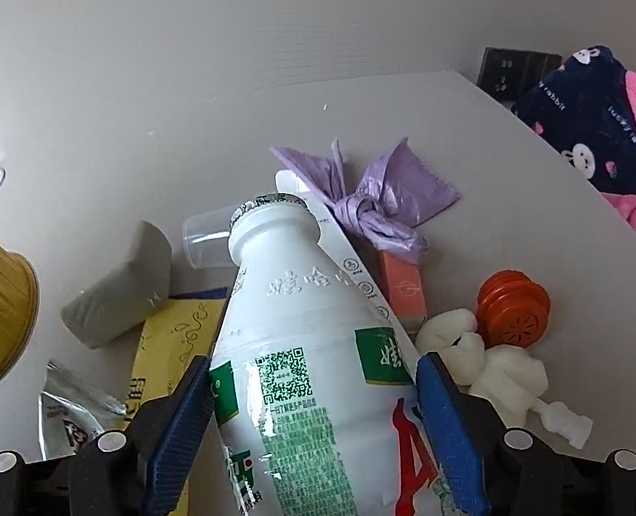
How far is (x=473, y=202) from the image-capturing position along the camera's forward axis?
11.51 inches

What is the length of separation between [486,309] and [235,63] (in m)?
0.335

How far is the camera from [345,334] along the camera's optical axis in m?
0.102

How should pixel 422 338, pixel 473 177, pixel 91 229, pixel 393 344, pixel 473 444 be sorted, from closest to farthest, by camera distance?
1. pixel 473 444
2. pixel 393 344
3. pixel 422 338
4. pixel 91 229
5. pixel 473 177

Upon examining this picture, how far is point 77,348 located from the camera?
0.203 m

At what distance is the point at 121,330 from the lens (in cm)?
19.5

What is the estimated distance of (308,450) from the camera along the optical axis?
0.291 ft

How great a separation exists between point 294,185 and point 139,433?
0.204m

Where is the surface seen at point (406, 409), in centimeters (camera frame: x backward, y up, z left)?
(-10.1, -4.1, -2.4)

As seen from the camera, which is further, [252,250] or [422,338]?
[422,338]

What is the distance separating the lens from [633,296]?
0.769 feet

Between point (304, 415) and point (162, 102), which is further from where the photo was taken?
point (162, 102)

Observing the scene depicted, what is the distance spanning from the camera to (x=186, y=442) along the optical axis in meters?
0.087

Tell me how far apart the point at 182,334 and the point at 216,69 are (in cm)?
29.4

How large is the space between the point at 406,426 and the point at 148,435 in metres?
0.065

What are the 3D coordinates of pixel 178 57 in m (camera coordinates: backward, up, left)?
(-0.341, 0.200, 0.138)

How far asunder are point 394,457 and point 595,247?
10.87 inches

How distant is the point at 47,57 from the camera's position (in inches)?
10.93

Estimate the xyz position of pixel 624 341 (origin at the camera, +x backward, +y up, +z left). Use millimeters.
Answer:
(-210, -57, -213)

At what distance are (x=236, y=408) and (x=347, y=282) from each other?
5.0 cm

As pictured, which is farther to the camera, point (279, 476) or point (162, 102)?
point (162, 102)

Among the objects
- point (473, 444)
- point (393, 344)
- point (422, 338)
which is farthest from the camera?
point (422, 338)

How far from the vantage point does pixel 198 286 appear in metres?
0.235
